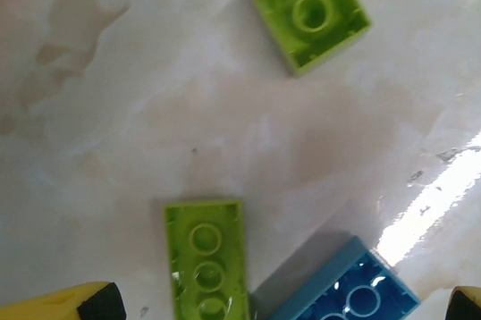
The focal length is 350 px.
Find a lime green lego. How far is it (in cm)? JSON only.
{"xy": [206, 231], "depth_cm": 14.7}
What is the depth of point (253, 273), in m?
0.158
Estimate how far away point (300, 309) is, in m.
0.136
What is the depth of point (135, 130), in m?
0.152
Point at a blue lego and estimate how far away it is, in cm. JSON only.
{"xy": [352, 300], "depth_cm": 14.2}
